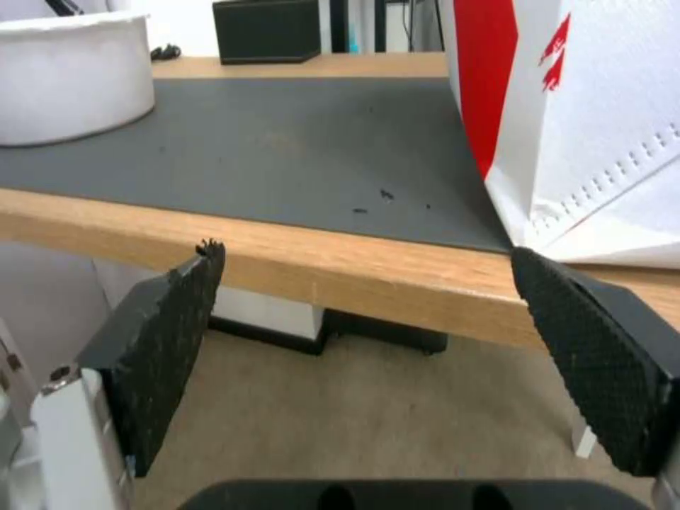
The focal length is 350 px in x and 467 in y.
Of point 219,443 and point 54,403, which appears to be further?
point 219,443

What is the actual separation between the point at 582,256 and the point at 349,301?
0.425 ft

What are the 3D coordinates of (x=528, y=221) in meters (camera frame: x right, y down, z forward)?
(0.101, -0.014, 0.188)

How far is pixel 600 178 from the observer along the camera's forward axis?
0.564 ft

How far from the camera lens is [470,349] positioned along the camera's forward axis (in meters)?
1.334

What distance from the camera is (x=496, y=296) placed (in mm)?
181

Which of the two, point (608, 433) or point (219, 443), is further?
point (219, 443)

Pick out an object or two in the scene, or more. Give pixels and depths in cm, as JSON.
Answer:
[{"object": "bag", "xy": [588, 107], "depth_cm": 16.2}]

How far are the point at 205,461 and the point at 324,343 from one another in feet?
1.714

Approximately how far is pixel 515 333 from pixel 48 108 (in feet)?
1.675

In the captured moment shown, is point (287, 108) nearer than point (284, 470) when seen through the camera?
Yes

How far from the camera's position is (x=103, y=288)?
1335mm

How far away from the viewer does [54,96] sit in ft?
1.283

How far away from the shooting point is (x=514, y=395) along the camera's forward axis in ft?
3.924

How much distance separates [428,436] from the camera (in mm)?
1116

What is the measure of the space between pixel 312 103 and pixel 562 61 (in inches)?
14.65

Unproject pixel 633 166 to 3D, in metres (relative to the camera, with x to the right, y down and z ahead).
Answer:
(0.141, -0.033, 0.166)

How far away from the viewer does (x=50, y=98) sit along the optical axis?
1.283 feet
